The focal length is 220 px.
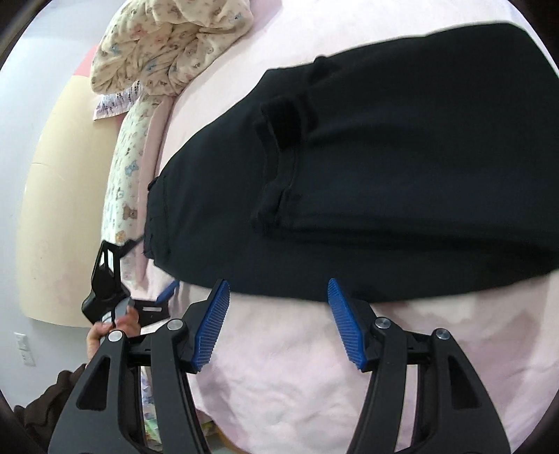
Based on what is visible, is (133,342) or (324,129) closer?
(133,342)

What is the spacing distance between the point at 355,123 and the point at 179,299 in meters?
0.346

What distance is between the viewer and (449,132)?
0.342ft

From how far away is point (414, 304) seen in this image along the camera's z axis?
0.121m

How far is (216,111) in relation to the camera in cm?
34.2

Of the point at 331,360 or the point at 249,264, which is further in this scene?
the point at 249,264

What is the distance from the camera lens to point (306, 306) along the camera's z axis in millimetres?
188

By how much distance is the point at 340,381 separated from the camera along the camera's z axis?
0.149 metres

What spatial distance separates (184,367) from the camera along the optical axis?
61 millimetres

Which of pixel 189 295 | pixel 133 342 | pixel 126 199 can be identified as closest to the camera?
pixel 133 342

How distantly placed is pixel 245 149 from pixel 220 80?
0.874ft

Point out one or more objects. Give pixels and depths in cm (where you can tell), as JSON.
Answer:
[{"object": "sheet", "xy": [296, 366], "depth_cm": 17.9}, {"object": "cream headboard", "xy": [59, 195]}, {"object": "pants", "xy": [385, 167], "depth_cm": 13.9}]

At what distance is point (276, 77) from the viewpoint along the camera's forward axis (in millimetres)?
197

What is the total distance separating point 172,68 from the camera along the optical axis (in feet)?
1.387

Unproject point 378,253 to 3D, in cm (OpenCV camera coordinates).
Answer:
(6.9, 1.8, 13.7)

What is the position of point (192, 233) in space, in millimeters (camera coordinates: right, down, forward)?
(-114, 7, 271)

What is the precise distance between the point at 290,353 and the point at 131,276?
0.442 meters

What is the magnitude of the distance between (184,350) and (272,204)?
13.4 centimetres
